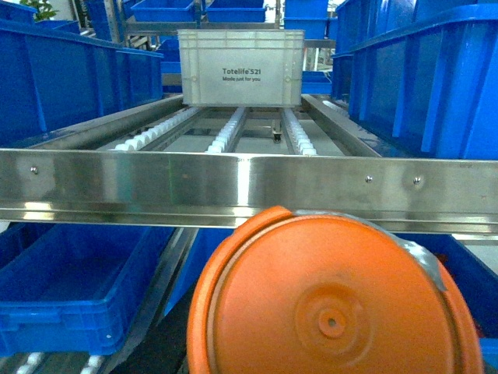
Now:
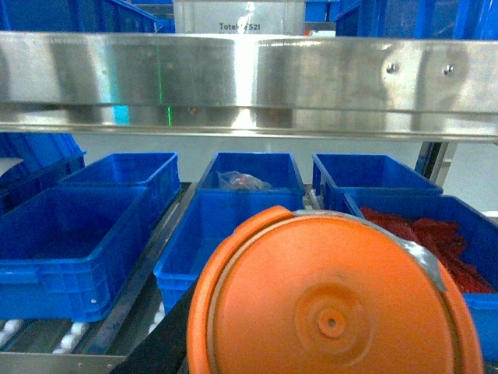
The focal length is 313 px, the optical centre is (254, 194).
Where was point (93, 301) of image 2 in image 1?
[109, 336]
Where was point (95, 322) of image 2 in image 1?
[109, 355]
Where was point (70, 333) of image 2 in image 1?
[87, 365]
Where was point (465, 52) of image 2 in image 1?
[429, 167]
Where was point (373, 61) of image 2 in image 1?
[355, 174]
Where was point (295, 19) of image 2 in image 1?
[294, 62]
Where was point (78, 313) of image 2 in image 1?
[94, 347]
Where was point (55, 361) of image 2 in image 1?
out of view
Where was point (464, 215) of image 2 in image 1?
[452, 248]
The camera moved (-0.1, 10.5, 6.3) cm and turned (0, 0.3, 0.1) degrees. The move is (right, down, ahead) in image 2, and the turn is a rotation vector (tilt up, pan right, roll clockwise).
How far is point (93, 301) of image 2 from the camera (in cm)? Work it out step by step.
Same point in image 1: (109, 336)
Lens distortion: small
Without the rotation = (109, 336) rotated by (0, -0.3, -0.1) degrees = (107, 337)
Disparity in y = 337 - 301 = 36 px
Pixels from centre = 337 - 194 = 143 px
Depth = (focal length * move down - pixels from centre * move ahead) / disparity = (313 * 10.5 - 143 * 6.3) / 36 = (3286.5 - 900.9) / 36 = 2385.6 / 36 = 66.3 cm
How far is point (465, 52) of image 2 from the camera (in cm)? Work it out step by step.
Same point in image 1: (429, 167)
Lens distortion: small
Without the rotation = (429, 167) rotated by (0, -0.3, -0.1) degrees = (427, 167)
Disparity in y = 167 - 52 = 115 px
Pixels from centre = 167 - 194 = -27 px
Depth = (focal length * move down - pixels from centre * move ahead) / disparity = (313 * 10.5 - (-27) * 6.3) / 115 = (3286.5 - (-170.1)) / 115 = 3456.6 / 115 = 30.1 cm
